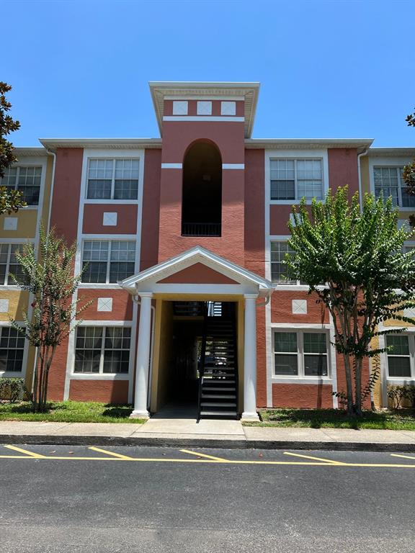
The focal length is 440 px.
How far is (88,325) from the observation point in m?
15.3

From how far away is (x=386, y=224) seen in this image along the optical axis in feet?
38.1

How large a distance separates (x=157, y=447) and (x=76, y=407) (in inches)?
218

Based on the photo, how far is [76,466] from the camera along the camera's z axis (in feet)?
23.0

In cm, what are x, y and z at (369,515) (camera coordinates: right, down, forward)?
(182, 269, 497)

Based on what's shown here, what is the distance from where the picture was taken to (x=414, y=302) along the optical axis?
14.4 meters

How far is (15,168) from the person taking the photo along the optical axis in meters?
16.7

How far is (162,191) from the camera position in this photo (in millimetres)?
14992

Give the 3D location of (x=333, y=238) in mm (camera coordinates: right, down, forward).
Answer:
(3241, -970, 11289)

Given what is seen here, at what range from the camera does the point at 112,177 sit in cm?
1638

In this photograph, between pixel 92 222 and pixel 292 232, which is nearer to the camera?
pixel 292 232

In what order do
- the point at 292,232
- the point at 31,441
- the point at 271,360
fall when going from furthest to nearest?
the point at 271,360 > the point at 292,232 > the point at 31,441

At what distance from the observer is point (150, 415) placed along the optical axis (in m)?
12.0

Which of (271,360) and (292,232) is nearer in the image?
(292,232)

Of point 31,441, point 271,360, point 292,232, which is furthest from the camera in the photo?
point 271,360

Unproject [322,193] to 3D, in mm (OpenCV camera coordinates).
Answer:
(4175, -3023, 16000)

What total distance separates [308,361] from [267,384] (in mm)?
1605

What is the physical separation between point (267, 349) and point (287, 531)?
10427 millimetres

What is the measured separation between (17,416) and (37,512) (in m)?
6.93

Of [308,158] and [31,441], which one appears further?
[308,158]

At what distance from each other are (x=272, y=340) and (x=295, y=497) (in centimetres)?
951

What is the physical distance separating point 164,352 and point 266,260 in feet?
15.6

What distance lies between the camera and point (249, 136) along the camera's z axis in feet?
57.7
